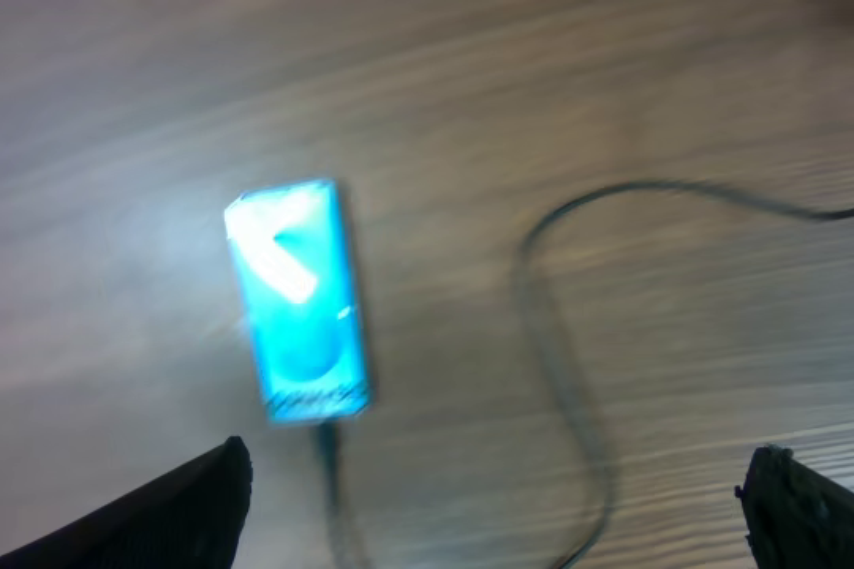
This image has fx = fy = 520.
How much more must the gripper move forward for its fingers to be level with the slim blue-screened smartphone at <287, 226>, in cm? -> 23 cm
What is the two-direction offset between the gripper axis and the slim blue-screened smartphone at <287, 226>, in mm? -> 134 mm left and 30 mm down
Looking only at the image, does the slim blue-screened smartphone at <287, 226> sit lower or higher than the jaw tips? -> higher
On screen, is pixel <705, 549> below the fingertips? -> yes
